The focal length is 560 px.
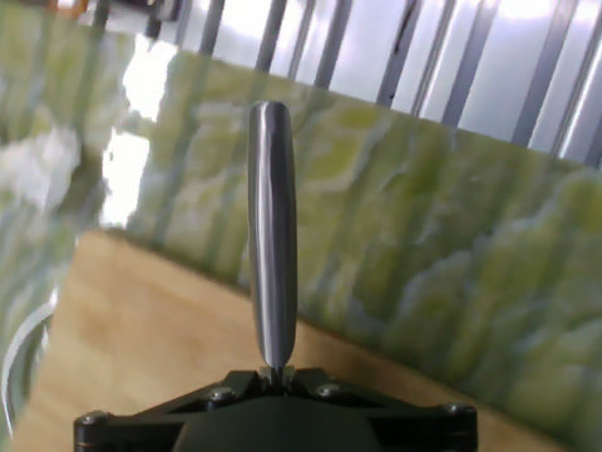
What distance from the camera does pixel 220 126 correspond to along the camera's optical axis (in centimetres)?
36.2

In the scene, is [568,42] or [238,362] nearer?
[568,42]

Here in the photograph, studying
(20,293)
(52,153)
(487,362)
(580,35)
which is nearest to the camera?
(580,35)

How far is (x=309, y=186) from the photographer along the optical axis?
0.352 metres

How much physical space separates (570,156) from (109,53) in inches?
11.46

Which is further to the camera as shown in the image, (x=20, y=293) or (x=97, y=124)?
(x=20, y=293)

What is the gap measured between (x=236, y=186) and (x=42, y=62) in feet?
0.539

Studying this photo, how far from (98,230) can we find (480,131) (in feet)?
0.848

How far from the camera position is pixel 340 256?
0.352 m

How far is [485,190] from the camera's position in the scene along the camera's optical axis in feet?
1.072

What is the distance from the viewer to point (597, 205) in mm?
314

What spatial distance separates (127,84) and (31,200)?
102 millimetres

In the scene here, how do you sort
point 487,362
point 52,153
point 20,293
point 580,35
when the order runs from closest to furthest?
point 580,35
point 487,362
point 52,153
point 20,293

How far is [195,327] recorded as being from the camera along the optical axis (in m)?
0.363

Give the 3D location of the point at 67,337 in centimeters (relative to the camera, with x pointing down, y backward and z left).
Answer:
(7.6, -38.6, 16.0)

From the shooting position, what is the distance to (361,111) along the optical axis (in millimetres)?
339

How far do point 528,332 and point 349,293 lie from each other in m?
0.105

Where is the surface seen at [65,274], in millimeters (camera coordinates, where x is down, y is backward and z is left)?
(34, -402, 168)

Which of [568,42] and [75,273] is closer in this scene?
[568,42]

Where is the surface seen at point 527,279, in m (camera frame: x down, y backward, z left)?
(0.030, -0.327, -0.128)

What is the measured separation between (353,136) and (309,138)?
1.07 inches

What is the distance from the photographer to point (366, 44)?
0.335 meters

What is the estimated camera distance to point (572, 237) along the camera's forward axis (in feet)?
1.045
